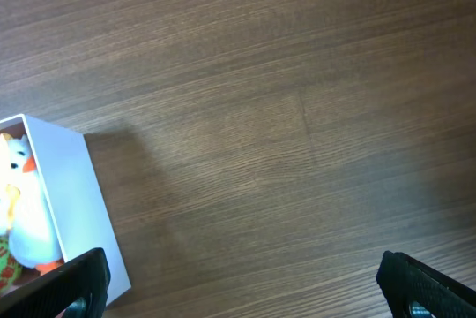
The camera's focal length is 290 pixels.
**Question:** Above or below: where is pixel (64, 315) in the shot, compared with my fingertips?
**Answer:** below

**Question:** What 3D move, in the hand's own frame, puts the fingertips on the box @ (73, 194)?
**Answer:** 17.7 centimetres left / 7.8 centimetres down / 16.7 centimetres forward

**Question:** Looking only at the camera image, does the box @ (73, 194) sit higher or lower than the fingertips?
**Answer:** higher

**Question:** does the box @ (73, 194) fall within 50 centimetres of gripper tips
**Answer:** yes

